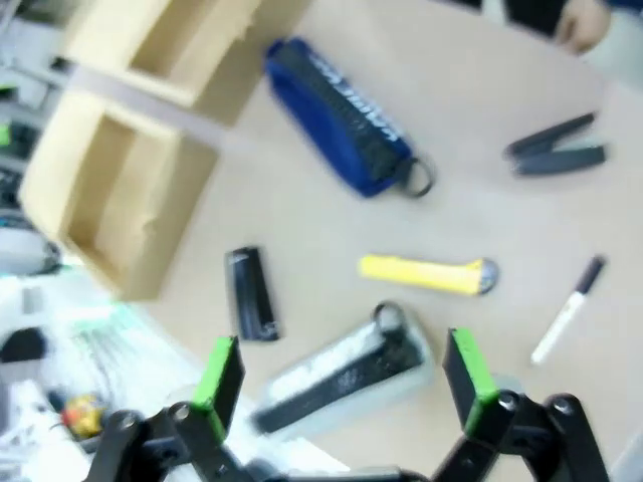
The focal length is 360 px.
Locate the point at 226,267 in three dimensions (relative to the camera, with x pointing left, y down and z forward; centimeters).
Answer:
(12.4, 2.4, 47.1)

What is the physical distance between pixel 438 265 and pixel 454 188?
0.285ft

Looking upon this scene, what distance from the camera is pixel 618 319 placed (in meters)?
0.30

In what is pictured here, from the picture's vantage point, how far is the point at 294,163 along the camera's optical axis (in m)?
0.45

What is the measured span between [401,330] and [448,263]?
0.10 metres

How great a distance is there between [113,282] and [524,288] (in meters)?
0.52

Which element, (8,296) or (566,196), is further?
(8,296)

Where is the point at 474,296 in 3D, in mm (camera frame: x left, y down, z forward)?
(-164, 50, 365)

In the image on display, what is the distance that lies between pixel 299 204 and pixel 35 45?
3023mm

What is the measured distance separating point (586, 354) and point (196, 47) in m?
0.69

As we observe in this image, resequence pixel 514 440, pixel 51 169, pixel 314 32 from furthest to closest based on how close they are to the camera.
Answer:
pixel 51 169 > pixel 314 32 > pixel 514 440

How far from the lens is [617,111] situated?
31.2 centimetres

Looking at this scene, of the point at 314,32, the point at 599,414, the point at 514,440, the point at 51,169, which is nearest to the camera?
the point at 514,440

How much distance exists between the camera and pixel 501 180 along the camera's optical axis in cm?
36.1

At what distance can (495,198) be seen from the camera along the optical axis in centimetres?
36.2

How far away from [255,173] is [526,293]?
35.6 cm

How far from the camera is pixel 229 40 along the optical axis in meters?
0.39

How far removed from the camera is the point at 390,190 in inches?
15.88

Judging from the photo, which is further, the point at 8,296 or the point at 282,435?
the point at 8,296

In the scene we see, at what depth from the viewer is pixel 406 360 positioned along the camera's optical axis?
1.015ft

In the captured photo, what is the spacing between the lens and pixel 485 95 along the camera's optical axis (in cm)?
37.0

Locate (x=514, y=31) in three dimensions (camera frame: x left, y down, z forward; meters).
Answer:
(-0.246, -0.276, 0.359)

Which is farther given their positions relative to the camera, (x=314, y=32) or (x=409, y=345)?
(x=314, y=32)
